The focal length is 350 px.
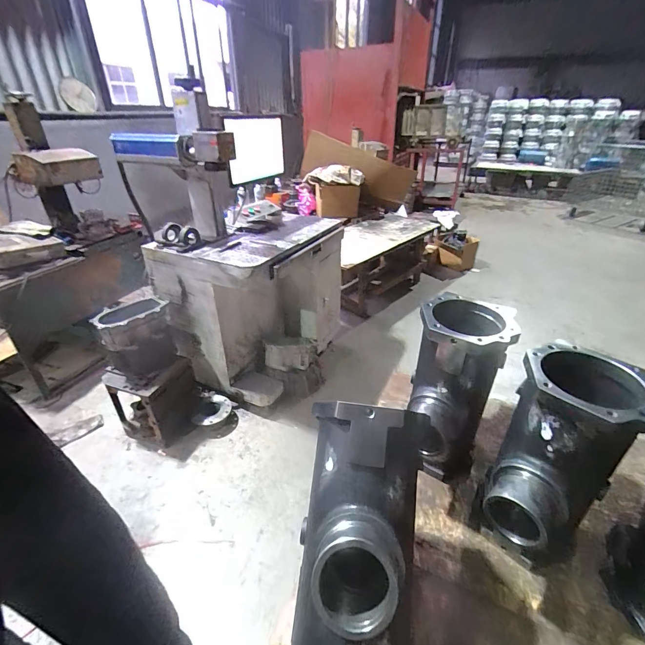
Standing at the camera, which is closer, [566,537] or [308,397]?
[566,537]

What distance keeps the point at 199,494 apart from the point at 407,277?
1965mm

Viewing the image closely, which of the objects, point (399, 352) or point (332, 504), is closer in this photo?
point (332, 504)

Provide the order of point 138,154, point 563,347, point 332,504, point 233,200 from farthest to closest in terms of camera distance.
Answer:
point 233,200
point 138,154
point 563,347
point 332,504

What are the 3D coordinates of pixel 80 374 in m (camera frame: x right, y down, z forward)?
(-1.368, 0.297, 2.001)

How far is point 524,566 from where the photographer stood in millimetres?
697

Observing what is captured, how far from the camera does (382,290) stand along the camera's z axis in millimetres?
2489

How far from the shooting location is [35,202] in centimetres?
195.1

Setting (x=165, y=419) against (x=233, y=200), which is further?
(x=233, y=200)

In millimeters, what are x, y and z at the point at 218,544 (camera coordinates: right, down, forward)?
(-357, 765, 1217)

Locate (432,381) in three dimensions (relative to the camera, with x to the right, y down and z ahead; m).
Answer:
(0.236, 0.126, 0.758)

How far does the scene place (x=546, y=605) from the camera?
647 millimetres

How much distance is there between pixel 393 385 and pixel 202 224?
1.17 meters

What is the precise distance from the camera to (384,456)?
508mm

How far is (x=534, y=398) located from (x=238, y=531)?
3.696ft

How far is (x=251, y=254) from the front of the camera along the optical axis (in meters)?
1.43

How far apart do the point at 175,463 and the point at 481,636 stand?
1224 mm

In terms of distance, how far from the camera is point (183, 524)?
1281 millimetres

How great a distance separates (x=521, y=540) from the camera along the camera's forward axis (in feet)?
1.90

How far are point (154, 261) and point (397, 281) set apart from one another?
5.578ft

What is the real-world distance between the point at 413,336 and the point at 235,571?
1.48 meters

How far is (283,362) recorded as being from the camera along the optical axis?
70.33 inches

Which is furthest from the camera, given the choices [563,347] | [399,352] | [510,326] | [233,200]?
[399,352]
